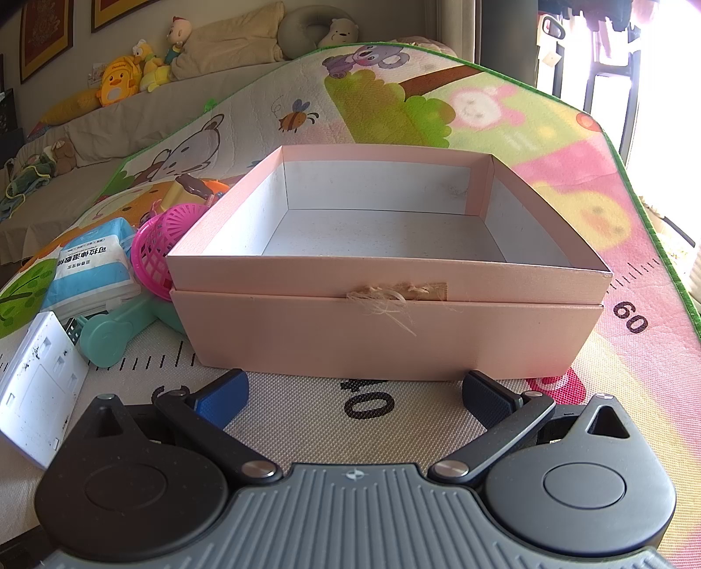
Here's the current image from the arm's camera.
Input: So how far away from us is pixel (174, 429) in this picture in inches? Return JSON.
Output: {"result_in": 2.6}
Input: distance from camera to pixel (199, 145) in inches? Return JSON.
Output: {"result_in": 23.5}
Input: Roughly how far is pixel (174, 429) from pixel (214, 401) in the actual scene in inches? Return JSON.
Output: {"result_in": 1.1}
Input: Looking at this photo, is pixel (505, 368) or pixel (207, 194) farther from where the picture was taken? Return JSON.
Output: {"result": "pixel (207, 194)"}
Input: What distance is pixel (214, 401) from the camera at in inches? Return JSON.
Output: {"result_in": 3.7}
Input: i need the depth for pixel (286, 325)
Report lengths in inches. Return JSON.
Output: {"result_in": 5.3}
Input: Tell me the distance between the camera and pixel (74, 325). Report lengths in inches. Return JSON.
Output: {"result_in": 5.8}
